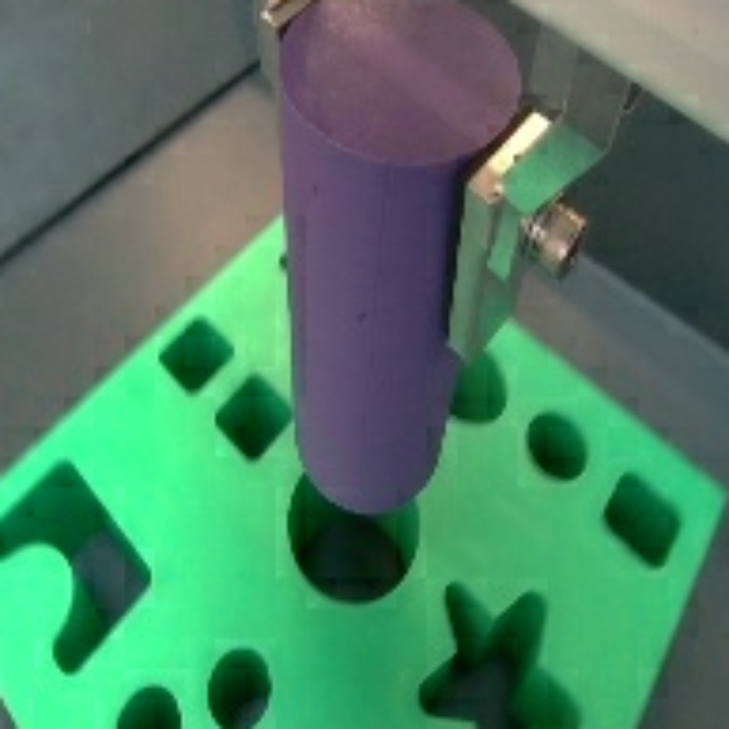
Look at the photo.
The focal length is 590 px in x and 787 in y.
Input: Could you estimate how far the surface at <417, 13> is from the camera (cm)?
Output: 12.9 cm
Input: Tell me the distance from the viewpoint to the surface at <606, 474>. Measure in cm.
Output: 24.9 cm
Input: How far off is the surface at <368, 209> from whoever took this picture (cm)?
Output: 11.1 cm
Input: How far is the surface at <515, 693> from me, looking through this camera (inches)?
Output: 9.5 in
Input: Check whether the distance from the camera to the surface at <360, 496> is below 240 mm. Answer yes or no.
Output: Yes
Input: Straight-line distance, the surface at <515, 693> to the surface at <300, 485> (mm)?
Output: 109 mm
